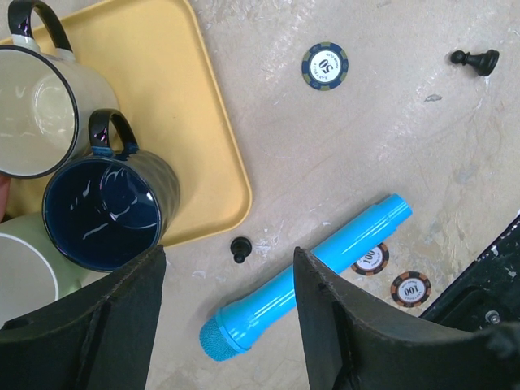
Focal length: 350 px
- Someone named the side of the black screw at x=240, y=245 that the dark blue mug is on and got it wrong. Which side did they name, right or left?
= right
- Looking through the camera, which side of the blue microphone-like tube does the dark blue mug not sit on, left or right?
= right
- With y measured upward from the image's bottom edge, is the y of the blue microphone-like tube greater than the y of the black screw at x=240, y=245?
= no
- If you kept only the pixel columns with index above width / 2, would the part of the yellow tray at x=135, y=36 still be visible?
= no
